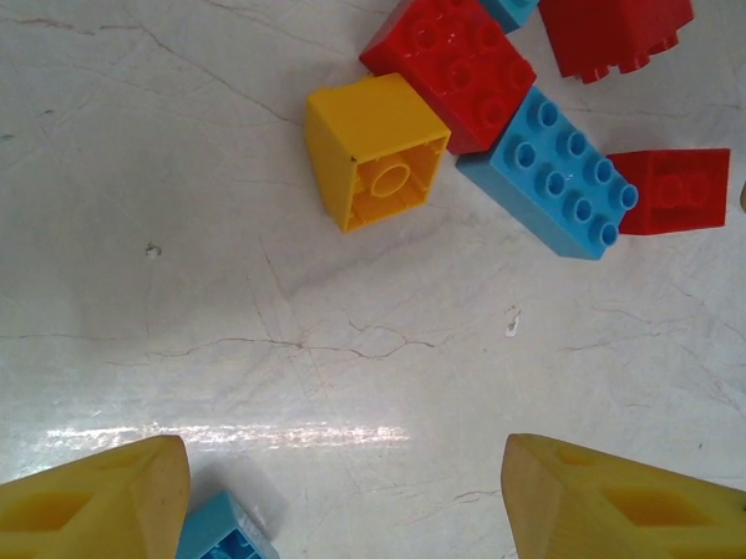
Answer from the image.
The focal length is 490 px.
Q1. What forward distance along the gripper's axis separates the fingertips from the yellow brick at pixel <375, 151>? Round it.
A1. 6 cm in the pointing direction.

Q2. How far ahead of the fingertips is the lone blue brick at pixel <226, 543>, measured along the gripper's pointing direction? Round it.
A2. Around 3 cm forward.

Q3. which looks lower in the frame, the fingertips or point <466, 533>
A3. In the frame, point <466, 533> appears lower than the fingertips.

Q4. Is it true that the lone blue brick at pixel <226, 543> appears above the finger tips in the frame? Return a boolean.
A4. False.

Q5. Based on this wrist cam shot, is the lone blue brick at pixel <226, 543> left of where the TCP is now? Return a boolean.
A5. True

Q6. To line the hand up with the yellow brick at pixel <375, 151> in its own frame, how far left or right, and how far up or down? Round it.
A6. It's 1 cm right and 5 cm up.

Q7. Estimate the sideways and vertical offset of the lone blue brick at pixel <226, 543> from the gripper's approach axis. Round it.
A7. Shift 4 cm left and 7 cm down.

